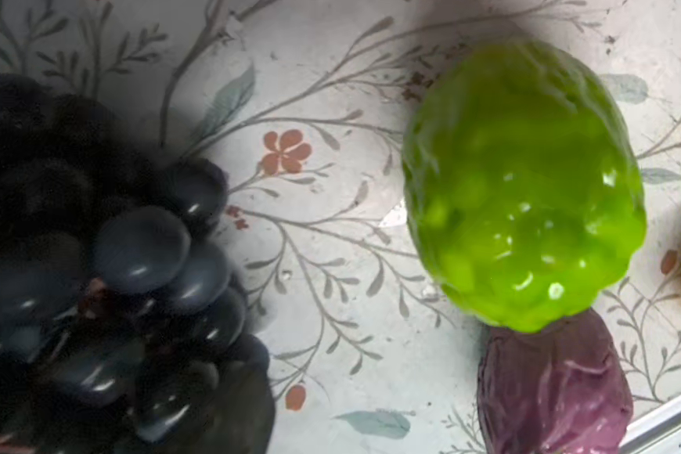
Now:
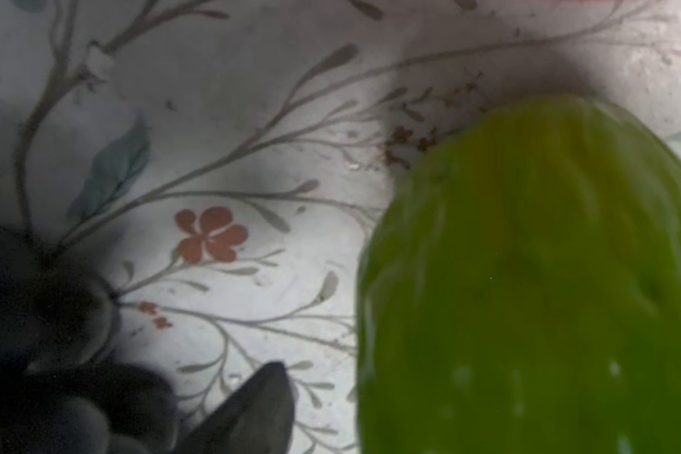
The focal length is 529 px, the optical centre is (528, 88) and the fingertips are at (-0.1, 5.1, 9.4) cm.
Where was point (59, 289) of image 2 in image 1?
[206, 167]
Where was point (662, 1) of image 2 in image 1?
out of view
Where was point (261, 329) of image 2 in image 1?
[311, 229]
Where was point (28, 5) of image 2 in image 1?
out of view
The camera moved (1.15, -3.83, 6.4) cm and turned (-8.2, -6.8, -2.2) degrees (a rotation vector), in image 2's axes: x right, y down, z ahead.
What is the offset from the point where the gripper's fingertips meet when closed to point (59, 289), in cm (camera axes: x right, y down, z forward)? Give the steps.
Match in image 1: (206, 167)
Lens distortion: small
Corrected for the turn = (206, 167) rotated by (8.2, 6.8, 2.2) degrees = (288, 78)
Disparity in x = 288 - 59 = 229 px
Pixels from centre = 288 - 528 = -240 px
Depth = (focal length × move right - pixels from centre × move ahead) / disparity = (529 × 1.15 - (-240) × 6.4) / 229 = (608.35 - (-1536)) / 229 = 2144.35 / 229 = 9.4 cm
Right of the camera ≈ -8.4 cm
Down from the camera ≈ 3.3 cm
From the fingertips = (right, down, depth) - fingertips = (-8.4, 3.3, 9.4) - (-0.1, 5.1, 9.4) = (-8.3, -1.8, 0.0) cm
Between the fingers? no
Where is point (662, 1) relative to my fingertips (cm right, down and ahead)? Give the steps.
Match in image 1: out of view, so can't triangulate
Depth by eye ≈ 10.7 cm
Right of the camera = (x - centre x) × depth / focal length = (662 - 528) × 10.7 / 529 = 2.7 cm
Down from the camera = (y - centre y) × depth / focal length = (1 - 88) × 10.7 / 529 = -1.8 cm
From the fingertips = (right, down, depth) - fingertips = (2.7, -1.8, 10.7) - (-0.1, 5.1, 9.4) = (2.8, -6.9, 1.3) cm
Between the fingers? no
